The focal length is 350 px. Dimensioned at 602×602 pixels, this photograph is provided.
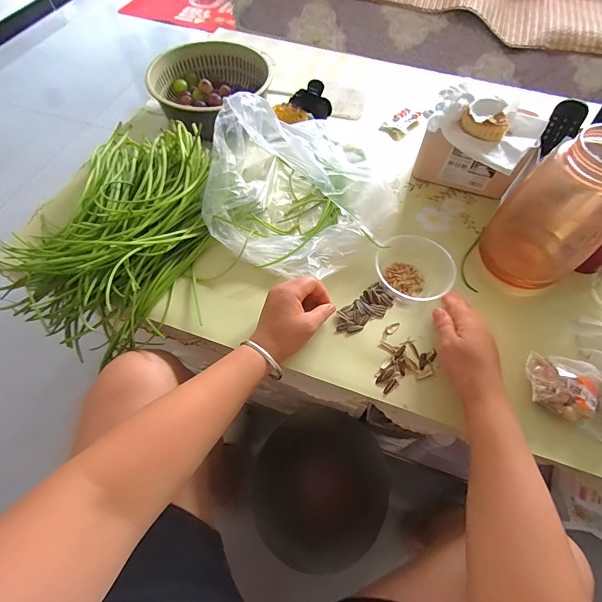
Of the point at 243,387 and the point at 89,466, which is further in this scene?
the point at 243,387

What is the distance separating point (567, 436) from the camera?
1.362 feet

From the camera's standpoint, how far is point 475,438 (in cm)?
36.6

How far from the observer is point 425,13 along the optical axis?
1066mm

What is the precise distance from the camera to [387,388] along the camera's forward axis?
0.445 metres

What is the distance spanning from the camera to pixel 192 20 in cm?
209.5

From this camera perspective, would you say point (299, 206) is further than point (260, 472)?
No

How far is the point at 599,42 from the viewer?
1.029 meters

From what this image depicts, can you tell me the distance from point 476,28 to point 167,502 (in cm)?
141.3

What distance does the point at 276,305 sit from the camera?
0.423 metres

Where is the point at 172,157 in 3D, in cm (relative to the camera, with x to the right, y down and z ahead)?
(-19.7, -22.0, 54.3)

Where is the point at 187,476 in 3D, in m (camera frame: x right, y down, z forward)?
(-0.109, 0.168, 0.339)

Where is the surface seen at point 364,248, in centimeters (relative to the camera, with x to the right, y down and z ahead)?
(9.6, -7.9, 53.6)

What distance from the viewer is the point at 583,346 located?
470 mm

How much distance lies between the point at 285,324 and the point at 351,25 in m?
1.156

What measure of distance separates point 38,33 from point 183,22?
30.69 inches

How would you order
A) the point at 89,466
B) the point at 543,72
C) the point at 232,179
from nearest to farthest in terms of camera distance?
the point at 89,466 < the point at 232,179 < the point at 543,72

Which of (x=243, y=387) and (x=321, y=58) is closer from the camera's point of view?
(x=243, y=387)

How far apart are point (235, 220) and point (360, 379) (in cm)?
31.0

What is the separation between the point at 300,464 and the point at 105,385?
0.433 metres

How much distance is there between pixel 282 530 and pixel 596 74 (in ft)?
4.860

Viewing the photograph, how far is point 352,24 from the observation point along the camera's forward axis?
1118mm

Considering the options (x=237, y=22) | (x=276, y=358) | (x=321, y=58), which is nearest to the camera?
(x=276, y=358)
